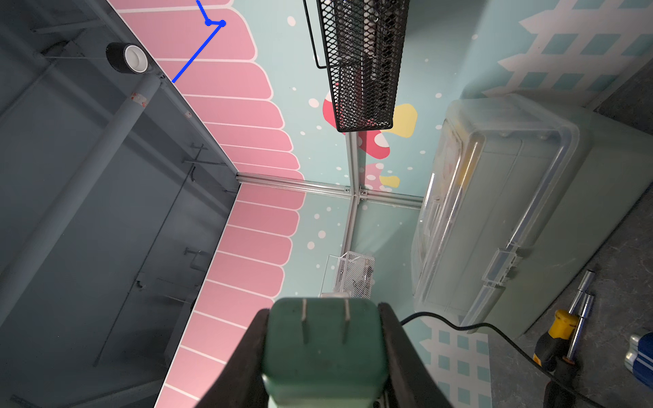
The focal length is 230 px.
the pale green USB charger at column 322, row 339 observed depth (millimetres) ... 75
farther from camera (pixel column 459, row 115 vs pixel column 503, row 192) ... pixel column 459, row 115
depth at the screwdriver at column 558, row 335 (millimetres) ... 365
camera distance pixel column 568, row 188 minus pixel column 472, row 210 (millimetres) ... -75
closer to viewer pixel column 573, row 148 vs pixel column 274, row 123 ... pixel column 573, row 148
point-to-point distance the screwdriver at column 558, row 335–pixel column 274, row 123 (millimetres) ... 741
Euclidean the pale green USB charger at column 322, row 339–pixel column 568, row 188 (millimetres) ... 394
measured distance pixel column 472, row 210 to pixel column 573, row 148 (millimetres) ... 136
